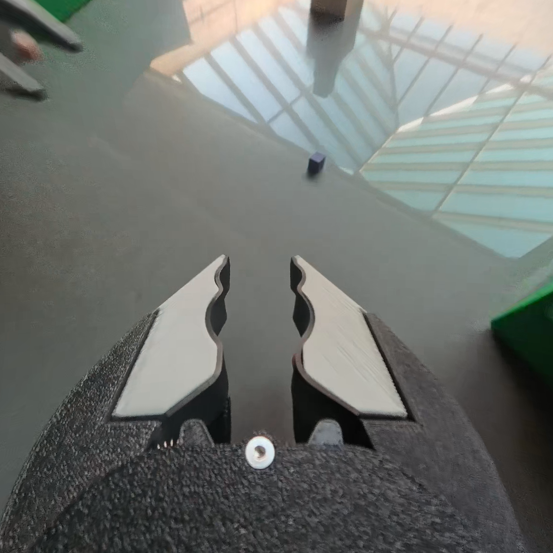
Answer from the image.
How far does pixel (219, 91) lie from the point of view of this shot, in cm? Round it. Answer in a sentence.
The distance between the lens and pixel (219, 91) is 28cm.

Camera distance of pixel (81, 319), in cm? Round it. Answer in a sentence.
Pixel (81, 319) lies at roughly 17cm from the camera.

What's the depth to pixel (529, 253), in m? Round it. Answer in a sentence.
Pixel (529, 253) is at a depth of 0.20m.

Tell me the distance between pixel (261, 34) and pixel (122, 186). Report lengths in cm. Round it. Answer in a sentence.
Pixel (122, 186) lies at a distance from pixel (261, 34) of about 26cm.

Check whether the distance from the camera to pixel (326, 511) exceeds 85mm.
nope

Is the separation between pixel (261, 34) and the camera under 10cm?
nope

